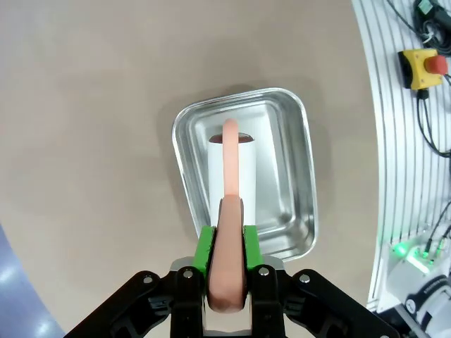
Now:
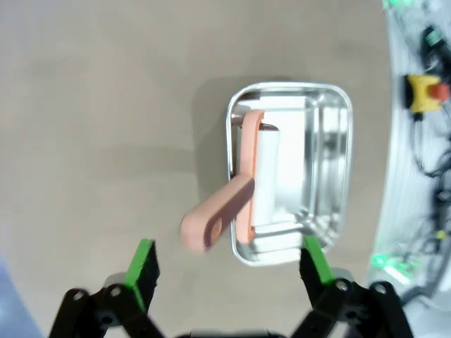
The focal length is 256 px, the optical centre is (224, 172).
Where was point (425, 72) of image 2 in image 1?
[423, 45]
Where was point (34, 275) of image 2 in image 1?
[57, 288]
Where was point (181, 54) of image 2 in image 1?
[141, 84]
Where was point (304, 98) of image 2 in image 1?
[264, 103]
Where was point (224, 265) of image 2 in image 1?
hidden
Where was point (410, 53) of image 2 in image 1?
[403, 26]
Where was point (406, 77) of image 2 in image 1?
[402, 53]
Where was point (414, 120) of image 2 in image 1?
[418, 98]
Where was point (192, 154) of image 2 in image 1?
[167, 172]
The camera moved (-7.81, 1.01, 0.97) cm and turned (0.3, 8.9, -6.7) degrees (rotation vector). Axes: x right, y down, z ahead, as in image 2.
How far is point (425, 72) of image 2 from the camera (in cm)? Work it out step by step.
In image 1: (423, 45)
Lens distortion: too large to triangulate
Depth by eye ≈ 44.4 cm
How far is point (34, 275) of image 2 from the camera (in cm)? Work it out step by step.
In image 1: (57, 288)
Lens distortion: too large to triangulate
Depth by eye ≈ 28.4 cm
